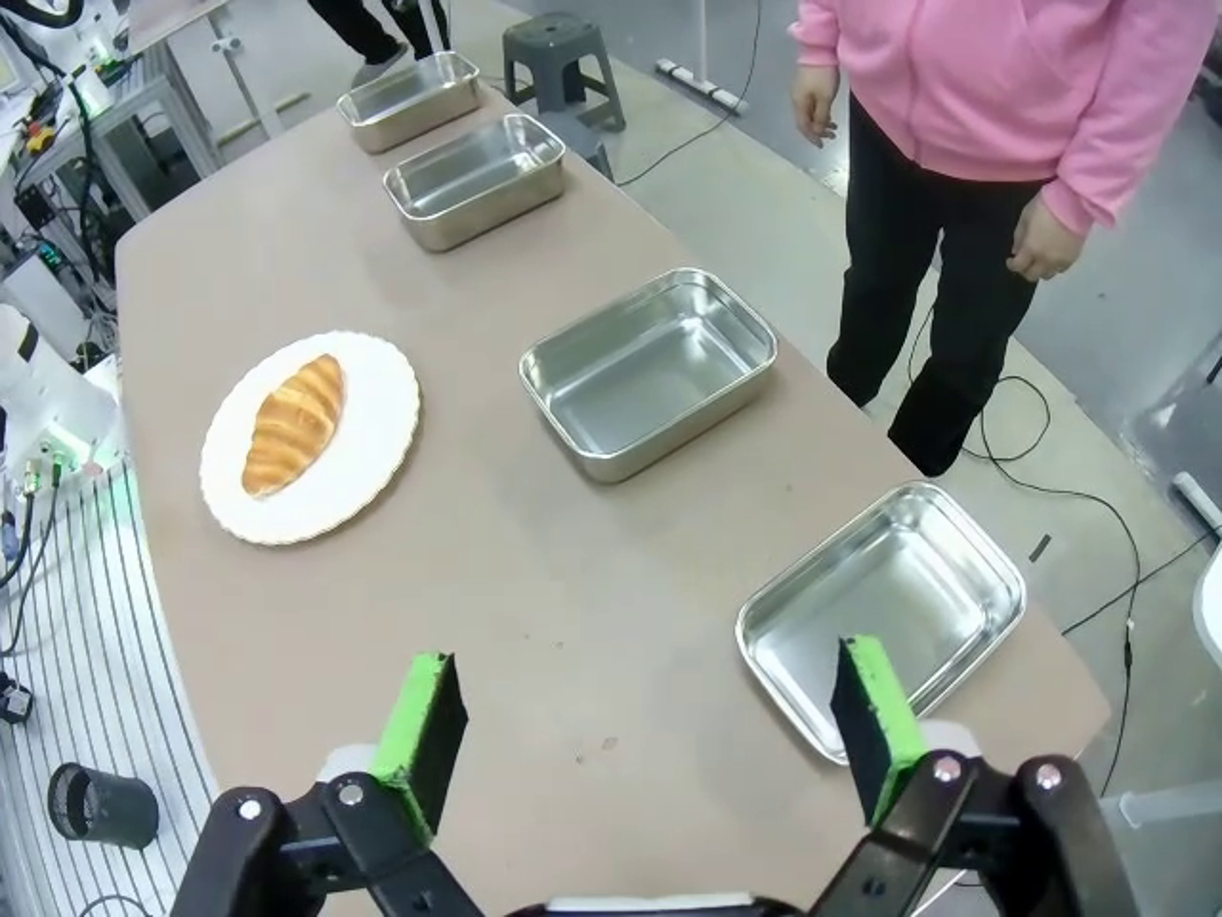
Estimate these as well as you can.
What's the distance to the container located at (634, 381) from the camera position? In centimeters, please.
58 cm
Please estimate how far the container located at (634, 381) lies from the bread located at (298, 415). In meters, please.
0.29 m
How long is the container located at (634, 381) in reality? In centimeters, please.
19 cm
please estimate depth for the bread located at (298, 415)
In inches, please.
22 in
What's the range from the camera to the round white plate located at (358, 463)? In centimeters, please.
56 cm
